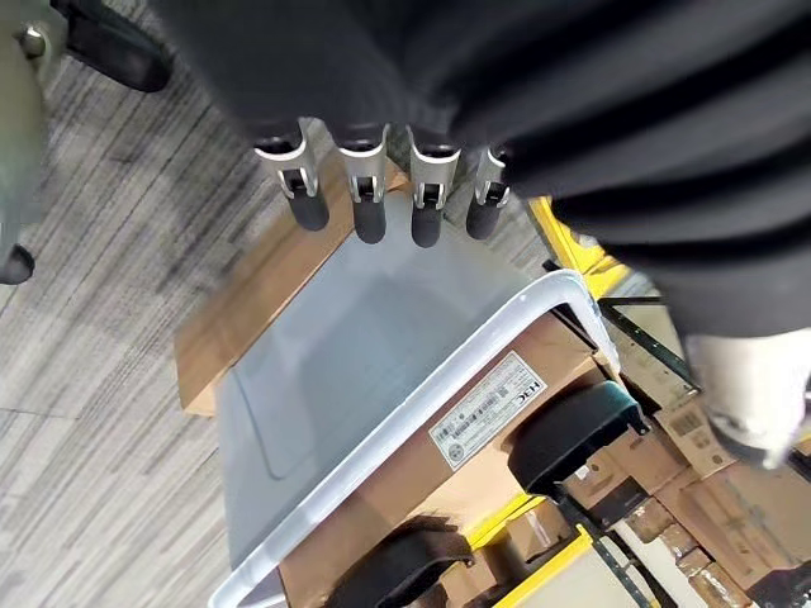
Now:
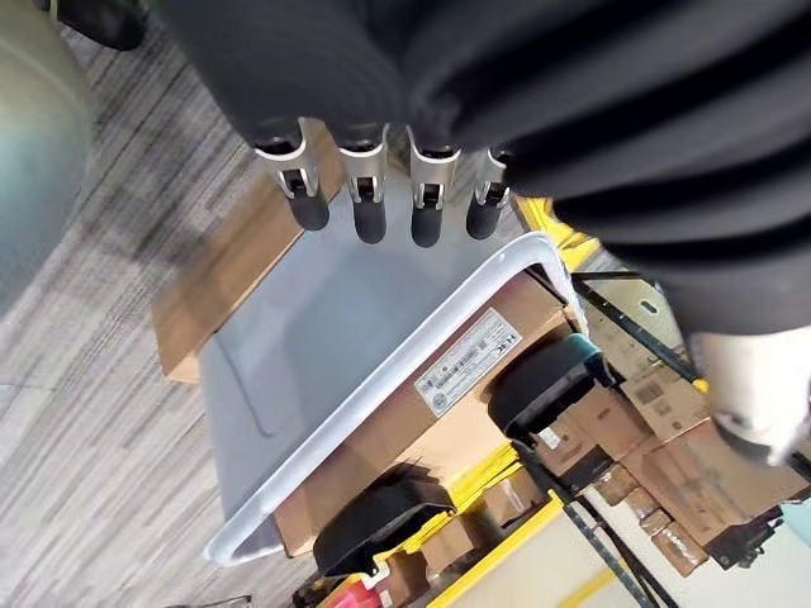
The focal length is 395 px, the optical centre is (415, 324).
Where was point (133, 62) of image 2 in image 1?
[159, 103]
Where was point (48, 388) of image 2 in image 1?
[72, 417]
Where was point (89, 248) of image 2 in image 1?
[115, 282]
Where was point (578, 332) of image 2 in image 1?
[611, 379]
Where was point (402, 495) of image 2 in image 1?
[418, 549]
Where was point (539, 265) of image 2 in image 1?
[566, 305]
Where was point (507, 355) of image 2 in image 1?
[530, 404]
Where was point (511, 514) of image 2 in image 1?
[537, 548]
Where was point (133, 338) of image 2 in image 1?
[156, 368]
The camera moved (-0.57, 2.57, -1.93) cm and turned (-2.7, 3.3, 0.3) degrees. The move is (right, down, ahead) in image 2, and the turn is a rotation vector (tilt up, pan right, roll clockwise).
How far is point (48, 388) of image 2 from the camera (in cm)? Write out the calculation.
Match in image 1: (72, 417)
Lens distortion: small
Without the rotation = (72, 417) rotated by (2.7, -3.3, -0.3) degrees = (34, 404)
Parallax in y = 404 − 388 = 16 px
Pixels from centre = 404 − 324 = 80 px
Depth = (focal length × move down − pixels from centre × move ahead) ÷ parallax = (395 × 2.57 − 80 × (-1.93)) ÷ 16 = (1015.15 − (-154.4)) ÷ 16 = 1169.55 ÷ 16 = 73.1 cm
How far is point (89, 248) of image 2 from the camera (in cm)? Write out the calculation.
Match in image 1: (115, 282)
Lens distortion: small
Without the rotation = (115, 282) rotated by (2.7, -3.3, -0.3) degrees = (75, 262)
Parallax in x = 75 − 89 = -14 px
Pixels from centre = 75 − 415 = -340 px
Depth = (focal length × move right − pixels from centre × move ahead) ÷ parallax = (395 × (-0.57) − (-340) × (-1.93)) ÷ (-14) = (-225.15 − 656.2) ÷ (-14) = -881.35 ÷ (-14) = 63.0 cm
